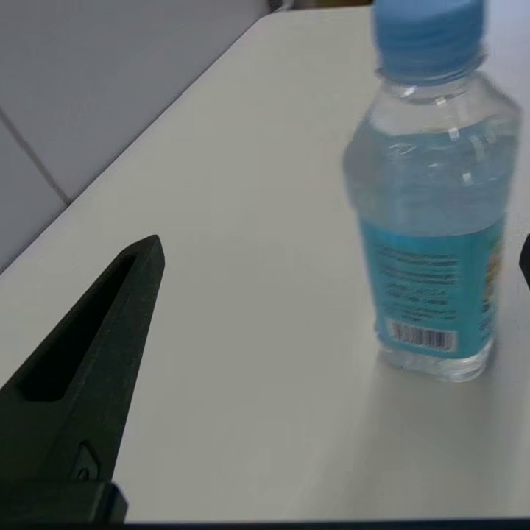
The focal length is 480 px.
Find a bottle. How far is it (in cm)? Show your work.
Location: (433, 207)
Endpoints: (344, 174), (509, 195)
Span in the image = √((509 - 344)² + (195 - 174)²) = 166 px
Actual span ≈ 5.5 cm
Depth = focal length × actual span / span in the image = 480 × 5.5 / 166 = 15.9 cm
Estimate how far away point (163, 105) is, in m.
0.507
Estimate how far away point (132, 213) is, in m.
0.402
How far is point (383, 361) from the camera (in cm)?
26.1
